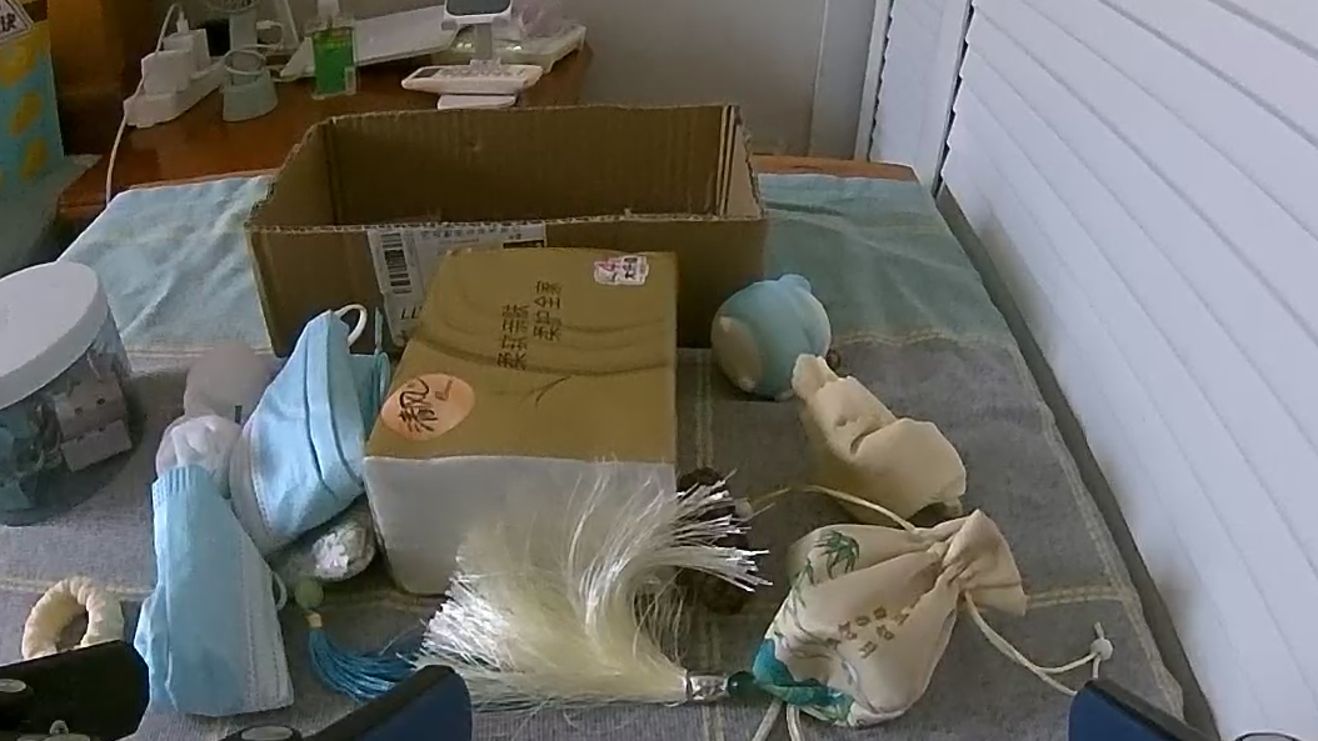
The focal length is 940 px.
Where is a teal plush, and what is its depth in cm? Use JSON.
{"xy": [769, 341], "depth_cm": 36.6}
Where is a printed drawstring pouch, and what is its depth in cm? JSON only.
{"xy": [888, 616], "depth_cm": 26.0}
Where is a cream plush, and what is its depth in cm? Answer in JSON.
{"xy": [882, 447], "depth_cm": 31.4}
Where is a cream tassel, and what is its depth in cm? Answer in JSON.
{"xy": [582, 610], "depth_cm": 27.3}
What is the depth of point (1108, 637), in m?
0.303
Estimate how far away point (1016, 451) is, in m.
0.370
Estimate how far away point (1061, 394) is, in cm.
42.7
